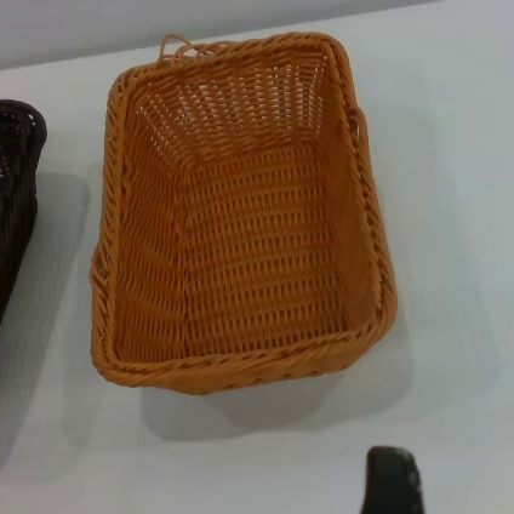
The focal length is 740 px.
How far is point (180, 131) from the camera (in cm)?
63.4
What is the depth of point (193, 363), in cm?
46.2
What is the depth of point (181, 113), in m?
0.620
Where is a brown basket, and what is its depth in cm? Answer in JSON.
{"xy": [241, 217], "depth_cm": 60.7}
